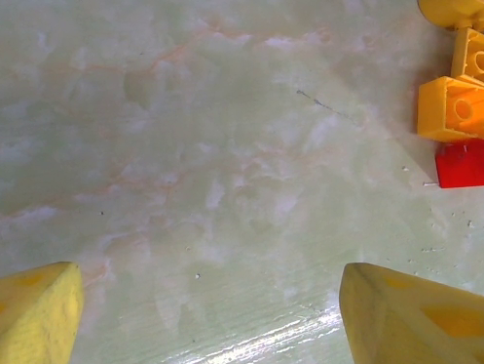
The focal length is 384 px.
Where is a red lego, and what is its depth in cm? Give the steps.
Location: (475, 163)
Opposite edges: (475, 139), (478, 185)
Size in pixels = √((478 − 475)² + (185 − 139)²) = 46 px
Actual size ≈ 2.5 cm
Distance = focal length × actual size ÷ size in pixels = 384 × 2.5 ÷ 46 = 20.9 cm
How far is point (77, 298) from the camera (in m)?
0.09
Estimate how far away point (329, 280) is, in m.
0.20
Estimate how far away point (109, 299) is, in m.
0.17
